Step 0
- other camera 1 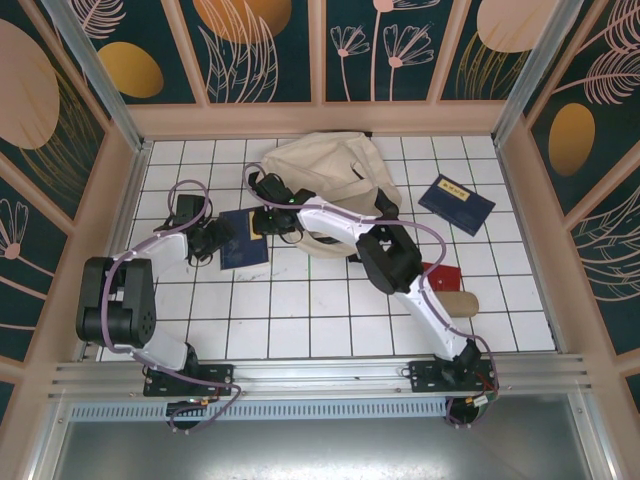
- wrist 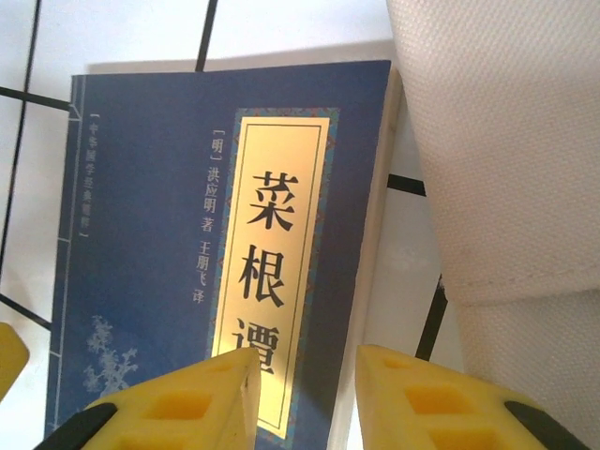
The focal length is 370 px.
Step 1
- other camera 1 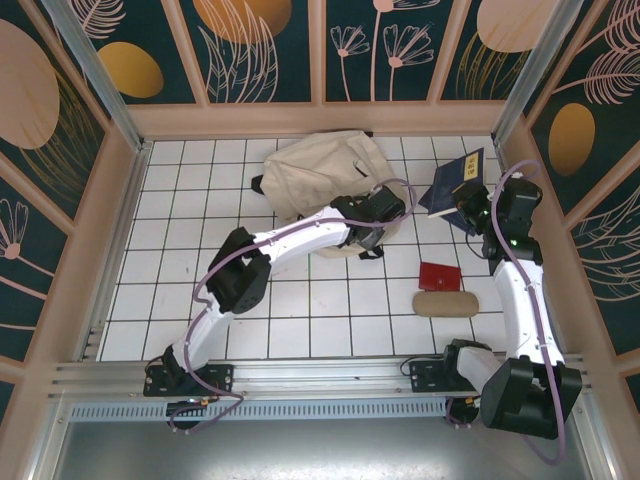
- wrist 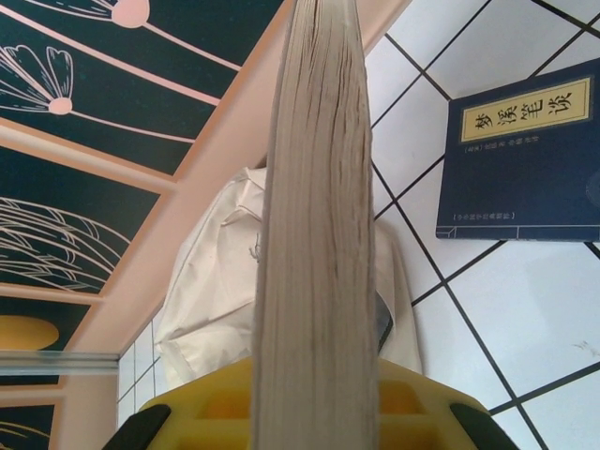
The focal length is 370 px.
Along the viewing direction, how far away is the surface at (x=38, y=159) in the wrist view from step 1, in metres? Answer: around 0.495 m
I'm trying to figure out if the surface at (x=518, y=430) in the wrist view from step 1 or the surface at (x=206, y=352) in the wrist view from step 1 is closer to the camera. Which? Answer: the surface at (x=518, y=430) in the wrist view from step 1
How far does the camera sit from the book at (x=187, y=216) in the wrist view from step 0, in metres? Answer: around 0.122 m
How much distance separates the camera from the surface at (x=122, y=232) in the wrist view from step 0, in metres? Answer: around 0.136 m
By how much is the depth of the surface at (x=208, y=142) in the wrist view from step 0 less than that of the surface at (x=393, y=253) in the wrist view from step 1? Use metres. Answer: 0.246 m
